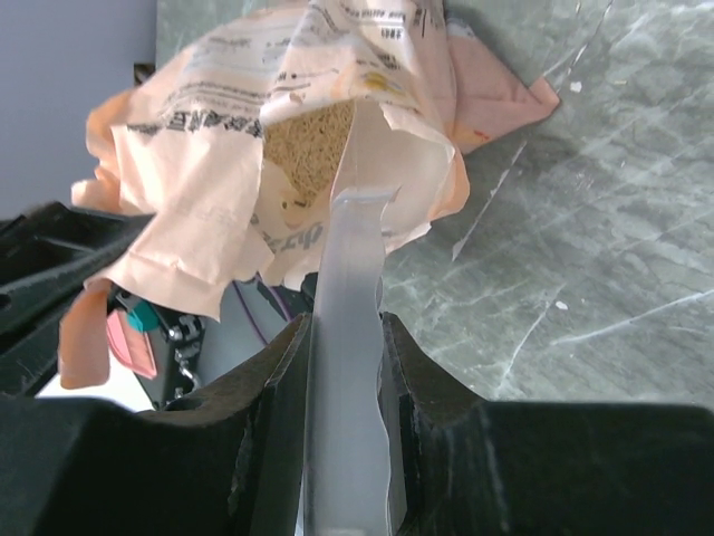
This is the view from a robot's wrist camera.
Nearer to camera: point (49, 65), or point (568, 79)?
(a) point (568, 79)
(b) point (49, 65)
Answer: a
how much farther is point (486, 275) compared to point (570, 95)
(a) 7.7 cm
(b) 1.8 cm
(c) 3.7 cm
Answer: a
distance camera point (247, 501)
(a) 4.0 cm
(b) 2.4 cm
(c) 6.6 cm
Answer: c
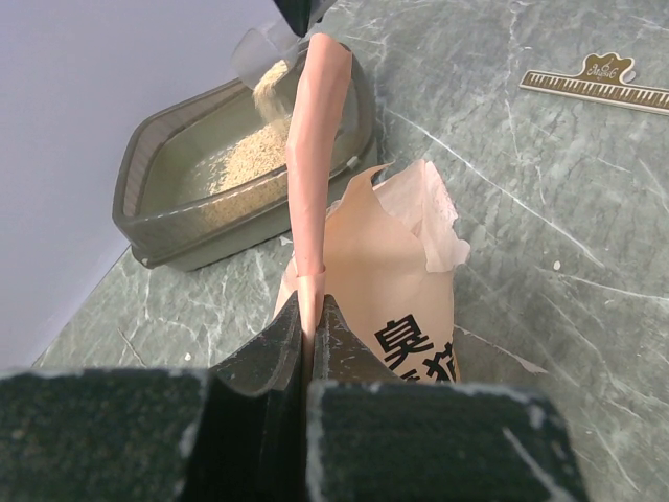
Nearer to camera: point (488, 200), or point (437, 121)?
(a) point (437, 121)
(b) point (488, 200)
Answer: b
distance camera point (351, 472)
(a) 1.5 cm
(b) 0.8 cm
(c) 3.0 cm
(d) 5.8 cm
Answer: c
